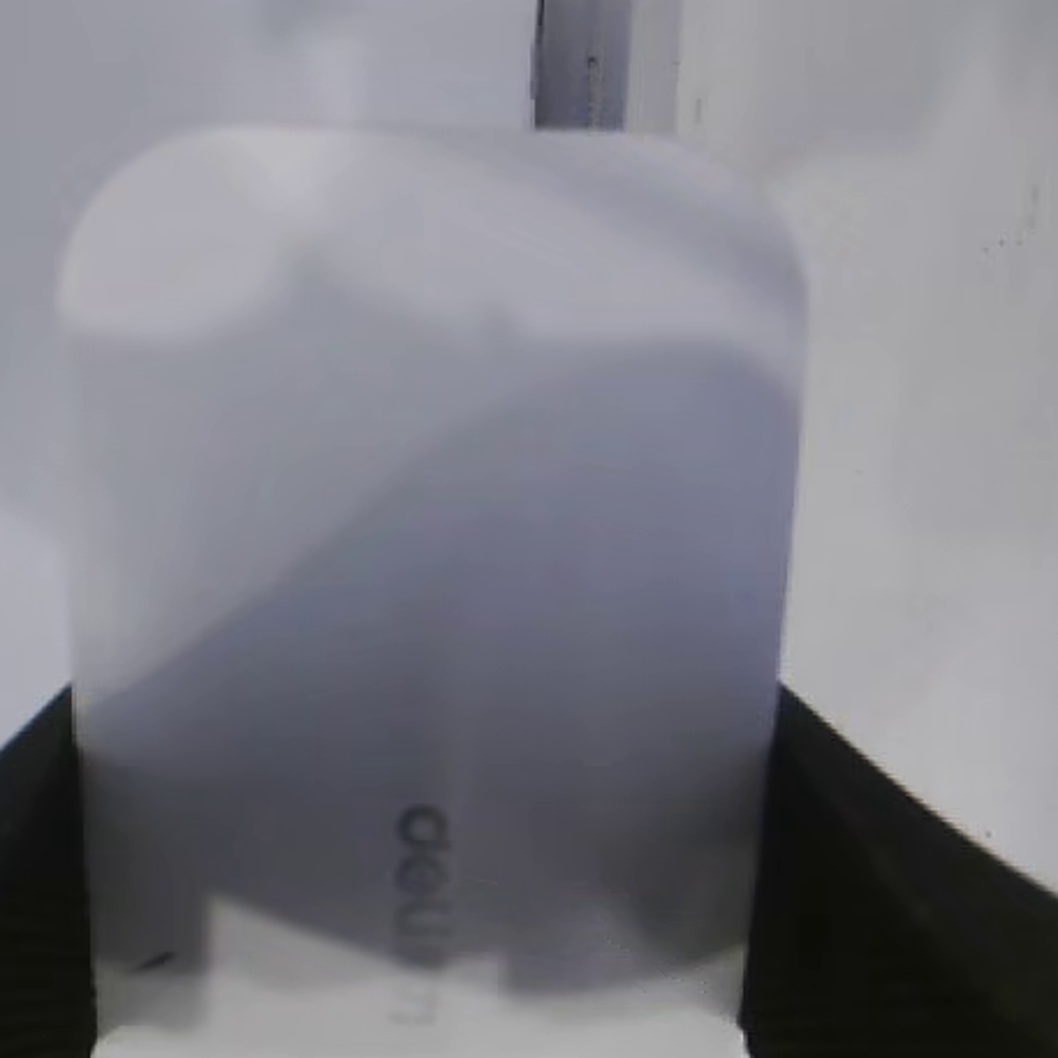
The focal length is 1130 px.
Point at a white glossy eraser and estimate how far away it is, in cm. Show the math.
Location: (424, 568)
Opposite edges: (403, 963), (439, 133)
Size in pixels = sqrt((439 - 403)^2 + (963 - 133)^2) = 831 px
Physical size: about 8.1 cm
Distance = focal length * physical size / size in pixels = 1130 * 8.1 / 831 = 11.0 cm
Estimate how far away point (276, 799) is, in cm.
11.1
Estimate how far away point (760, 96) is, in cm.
23.8
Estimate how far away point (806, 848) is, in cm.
9.0
